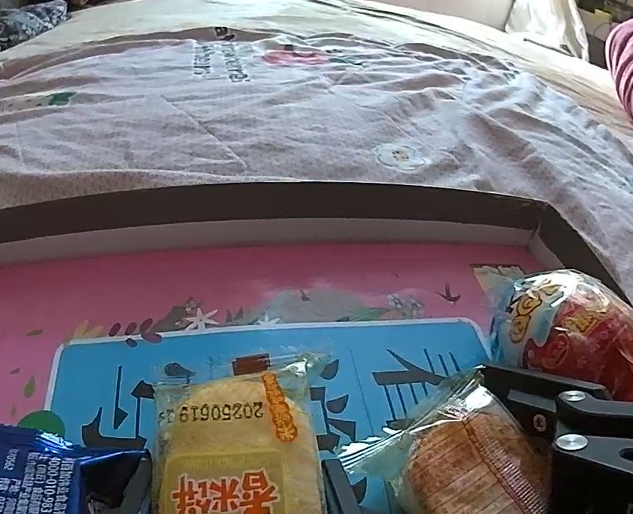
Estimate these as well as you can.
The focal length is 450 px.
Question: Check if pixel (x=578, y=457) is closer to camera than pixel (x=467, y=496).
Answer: yes

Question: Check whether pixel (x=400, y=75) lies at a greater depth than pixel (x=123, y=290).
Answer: yes

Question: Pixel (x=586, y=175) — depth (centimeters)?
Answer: about 33.8 centimeters

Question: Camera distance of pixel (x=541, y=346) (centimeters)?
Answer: about 12.9 centimeters

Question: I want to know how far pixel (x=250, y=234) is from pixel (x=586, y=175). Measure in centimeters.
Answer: about 30.4 centimeters

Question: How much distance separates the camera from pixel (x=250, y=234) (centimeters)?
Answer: about 20.2 centimeters

